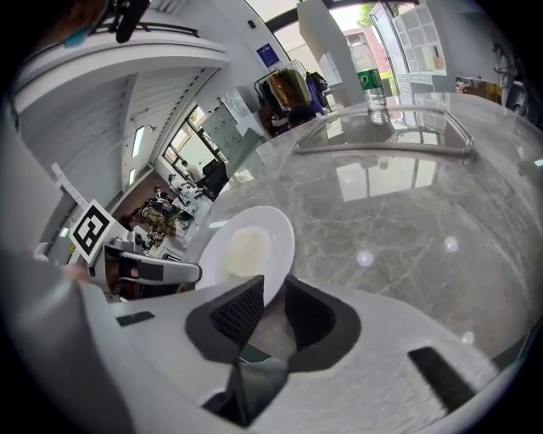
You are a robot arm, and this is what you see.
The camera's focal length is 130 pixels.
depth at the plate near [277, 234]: 5.9 inches
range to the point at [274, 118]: 88.1 inches
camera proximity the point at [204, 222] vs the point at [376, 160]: The point at [376, 160]
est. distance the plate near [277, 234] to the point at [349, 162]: 6.2 inches
